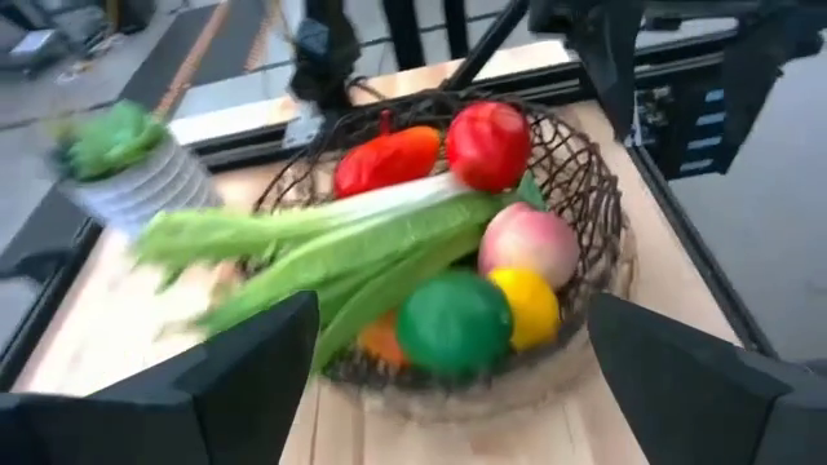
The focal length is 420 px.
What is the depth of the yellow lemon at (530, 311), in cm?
31.8
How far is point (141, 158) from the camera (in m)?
0.50
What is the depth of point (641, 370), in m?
0.09
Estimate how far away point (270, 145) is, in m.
0.73
